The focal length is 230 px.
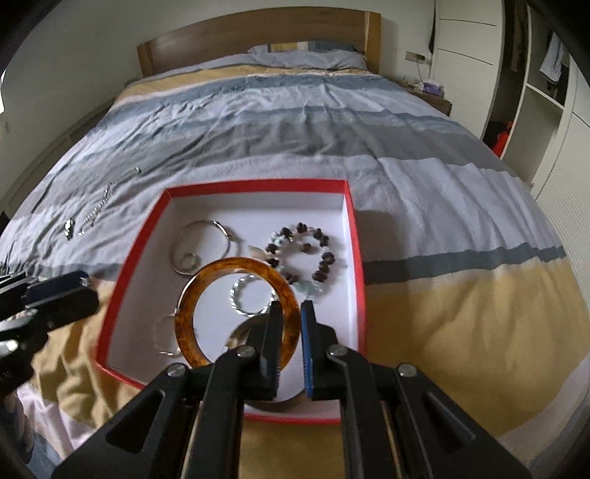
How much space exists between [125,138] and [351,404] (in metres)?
0.787

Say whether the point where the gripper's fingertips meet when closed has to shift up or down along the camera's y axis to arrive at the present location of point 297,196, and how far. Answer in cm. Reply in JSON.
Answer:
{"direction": "up", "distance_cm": 9.0}

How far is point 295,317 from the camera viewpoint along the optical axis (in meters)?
0.115

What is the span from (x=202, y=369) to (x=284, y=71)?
4.402 ft

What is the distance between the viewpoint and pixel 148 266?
199mm

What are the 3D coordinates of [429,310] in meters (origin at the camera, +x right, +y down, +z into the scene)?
(0.116, 0.053, 0.162)

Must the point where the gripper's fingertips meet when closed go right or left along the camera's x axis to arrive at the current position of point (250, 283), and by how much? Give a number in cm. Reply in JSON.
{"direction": "left", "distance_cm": 3.7}

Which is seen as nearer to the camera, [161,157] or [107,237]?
[107,237]

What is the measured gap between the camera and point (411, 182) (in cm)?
26.3

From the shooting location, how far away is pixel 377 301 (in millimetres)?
174

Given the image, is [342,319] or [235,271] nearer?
[235,271]

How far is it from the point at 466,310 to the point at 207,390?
209 mm

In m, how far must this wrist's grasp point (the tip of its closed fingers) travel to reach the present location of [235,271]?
0.041

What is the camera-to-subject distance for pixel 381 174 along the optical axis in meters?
0.275

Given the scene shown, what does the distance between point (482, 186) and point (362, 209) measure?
231 mm

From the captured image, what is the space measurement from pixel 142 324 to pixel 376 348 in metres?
0.207

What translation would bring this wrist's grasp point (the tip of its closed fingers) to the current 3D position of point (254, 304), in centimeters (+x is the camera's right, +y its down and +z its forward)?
(-3.2, 1.0, 5.3)

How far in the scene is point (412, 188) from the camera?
254 mm

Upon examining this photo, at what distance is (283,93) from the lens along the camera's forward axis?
59.3cm

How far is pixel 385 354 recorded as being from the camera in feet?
0.485

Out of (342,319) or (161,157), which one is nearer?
(342,319)

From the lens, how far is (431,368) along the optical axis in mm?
134

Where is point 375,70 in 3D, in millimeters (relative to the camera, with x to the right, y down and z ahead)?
(602, -1289, 1175)

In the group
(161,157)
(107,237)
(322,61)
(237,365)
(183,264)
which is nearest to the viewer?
(237,365)

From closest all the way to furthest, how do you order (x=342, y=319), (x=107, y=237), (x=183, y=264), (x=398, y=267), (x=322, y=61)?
(x=342, y=319) → (x=398, y=267) → (x=183, y=264) → (x=107, y=237) → (x=322, y=61)

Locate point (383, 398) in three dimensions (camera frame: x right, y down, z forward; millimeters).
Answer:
(32, 53, 62)

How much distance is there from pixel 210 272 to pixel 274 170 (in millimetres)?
197
